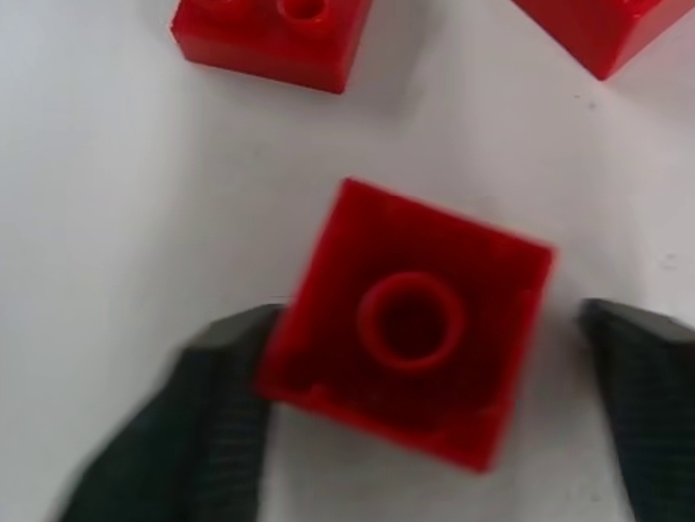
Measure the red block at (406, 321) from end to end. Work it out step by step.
Real span ≈ 3.3 cm
Opposite edges: (301, 285), (521, 362)
Apparent span = sqrt((521 - 301)^2 + (362 - 285)^2) = 233 px
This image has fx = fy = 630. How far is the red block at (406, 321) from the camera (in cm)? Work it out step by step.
Depth = focal length * real span / apparent span = 630 * 3.3 / 233 = 8.9 cm
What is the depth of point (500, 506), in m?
0.10
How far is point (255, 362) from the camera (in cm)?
8.2
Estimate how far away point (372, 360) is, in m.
0.09
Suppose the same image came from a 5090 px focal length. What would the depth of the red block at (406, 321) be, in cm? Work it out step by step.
Depth = focal length * real span / apparent span = 5090 * 3.3 / 233 = 72.1 cm
